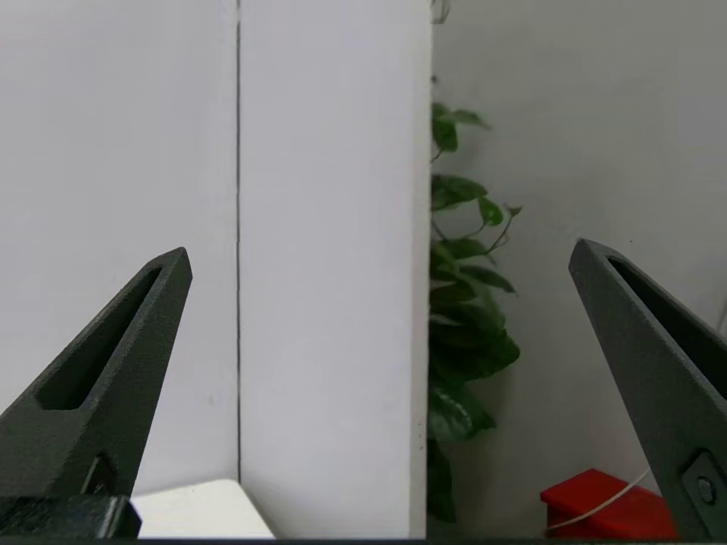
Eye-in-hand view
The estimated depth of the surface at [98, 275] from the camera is 738 mm.
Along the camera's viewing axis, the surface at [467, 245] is 1080 mm out.
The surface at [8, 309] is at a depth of 681 mm.
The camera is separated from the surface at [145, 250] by 771 mm.
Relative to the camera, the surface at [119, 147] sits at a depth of 747 mm.
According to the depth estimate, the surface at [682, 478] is 86 mm from the camera.
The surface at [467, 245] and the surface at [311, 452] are 573 mm apart.
